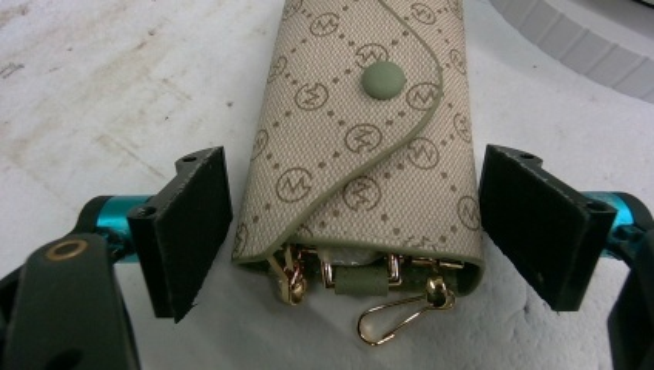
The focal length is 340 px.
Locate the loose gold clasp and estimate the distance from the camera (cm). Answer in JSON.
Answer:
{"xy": [401, 312], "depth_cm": 8.9}

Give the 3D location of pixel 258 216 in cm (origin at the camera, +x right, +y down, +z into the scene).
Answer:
(-1.4, 0.7, 7.1)

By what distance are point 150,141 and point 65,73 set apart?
0.155 ft

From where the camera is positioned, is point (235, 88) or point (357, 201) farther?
point (235, 88)

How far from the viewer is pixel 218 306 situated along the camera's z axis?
9.0 cm

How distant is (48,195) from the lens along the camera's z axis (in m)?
0.102

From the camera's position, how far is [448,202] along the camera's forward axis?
0.251 feet

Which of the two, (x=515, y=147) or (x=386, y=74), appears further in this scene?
(x=515, y=147)

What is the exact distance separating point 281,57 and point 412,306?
0.077 meters

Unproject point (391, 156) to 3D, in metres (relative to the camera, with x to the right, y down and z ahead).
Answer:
(0.015, -0.006, 0.077)

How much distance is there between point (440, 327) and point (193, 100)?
4.16 inches

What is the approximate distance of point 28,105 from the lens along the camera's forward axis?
0.379ft

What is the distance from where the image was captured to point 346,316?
0.089 meters

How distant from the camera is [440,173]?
7.9 centimetres

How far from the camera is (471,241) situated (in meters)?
0.076

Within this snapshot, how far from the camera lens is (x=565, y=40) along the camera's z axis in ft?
0.401

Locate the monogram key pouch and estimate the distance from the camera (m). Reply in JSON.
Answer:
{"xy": [363, 147], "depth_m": 0.073}

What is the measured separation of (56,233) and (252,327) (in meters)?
0.065

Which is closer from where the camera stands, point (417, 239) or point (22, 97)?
point (417, 239)
